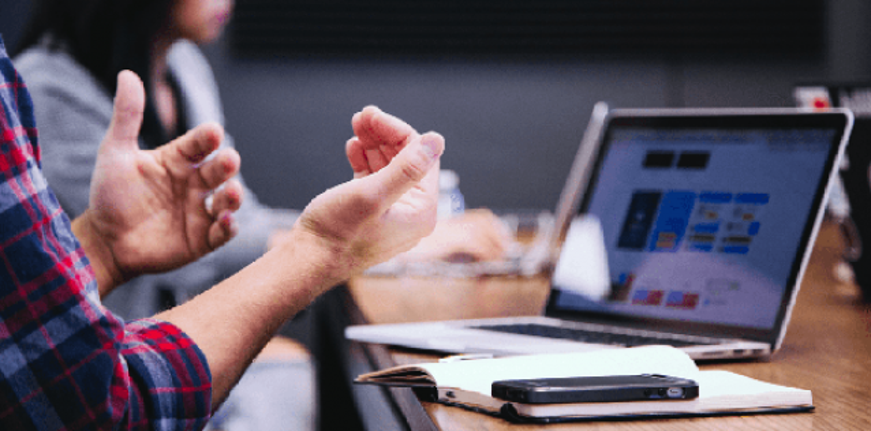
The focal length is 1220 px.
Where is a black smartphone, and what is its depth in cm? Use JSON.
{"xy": [595, 388], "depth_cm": 73.5}
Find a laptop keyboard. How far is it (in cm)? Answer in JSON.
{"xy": [590, 334], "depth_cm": 97.2}
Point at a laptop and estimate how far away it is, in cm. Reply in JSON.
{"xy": [669, 236], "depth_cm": 100.8}
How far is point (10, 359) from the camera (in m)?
0.760
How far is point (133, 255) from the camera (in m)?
1.082
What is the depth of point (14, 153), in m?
0.776
